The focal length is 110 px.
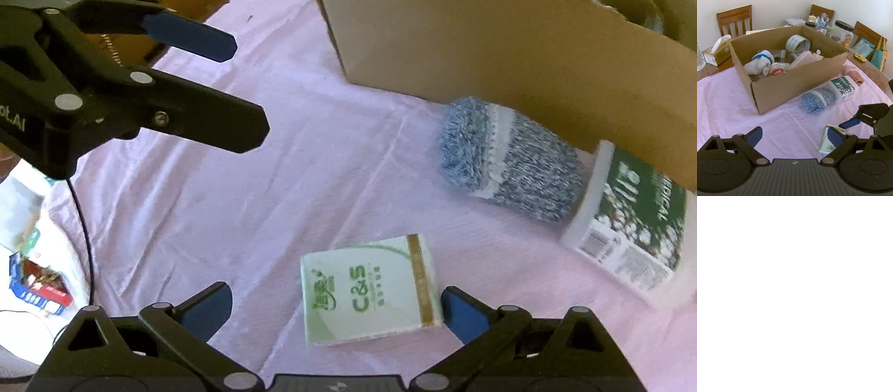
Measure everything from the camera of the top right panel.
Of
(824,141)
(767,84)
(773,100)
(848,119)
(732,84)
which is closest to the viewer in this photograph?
(767,84)

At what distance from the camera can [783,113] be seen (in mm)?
261

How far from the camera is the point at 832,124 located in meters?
0.256

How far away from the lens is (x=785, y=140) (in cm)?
22.3

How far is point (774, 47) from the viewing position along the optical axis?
14.87 inches

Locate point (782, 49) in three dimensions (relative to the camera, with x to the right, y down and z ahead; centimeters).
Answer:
(-4.9, -19.1, 40.7)

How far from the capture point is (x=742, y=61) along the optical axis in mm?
338

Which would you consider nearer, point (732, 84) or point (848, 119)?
point (848, 119)

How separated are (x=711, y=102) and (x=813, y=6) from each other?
5.354ft

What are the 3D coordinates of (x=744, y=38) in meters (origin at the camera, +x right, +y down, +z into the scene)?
(-0.153, -0.183, 0.285)

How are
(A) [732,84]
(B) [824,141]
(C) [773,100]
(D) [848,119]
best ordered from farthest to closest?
(A) [732,84] → (D) [848,119] → (C) [773,100] → (B) [824,141]

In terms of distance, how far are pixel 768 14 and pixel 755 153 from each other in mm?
1460

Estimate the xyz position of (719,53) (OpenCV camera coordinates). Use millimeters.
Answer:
(-284, -172, 327)

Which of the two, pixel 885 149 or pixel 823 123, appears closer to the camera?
pixel 885 149

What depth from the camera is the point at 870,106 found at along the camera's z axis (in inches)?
7.76

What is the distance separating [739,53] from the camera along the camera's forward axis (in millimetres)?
309

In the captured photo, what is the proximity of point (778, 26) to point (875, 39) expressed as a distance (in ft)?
3.799

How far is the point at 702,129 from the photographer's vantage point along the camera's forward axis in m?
0.199

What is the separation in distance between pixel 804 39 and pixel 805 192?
39.2cm

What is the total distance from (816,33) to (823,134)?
33.7cm

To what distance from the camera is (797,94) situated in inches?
11.12

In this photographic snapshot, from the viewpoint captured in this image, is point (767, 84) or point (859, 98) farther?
point (859, 98)

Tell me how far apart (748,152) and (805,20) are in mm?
1787
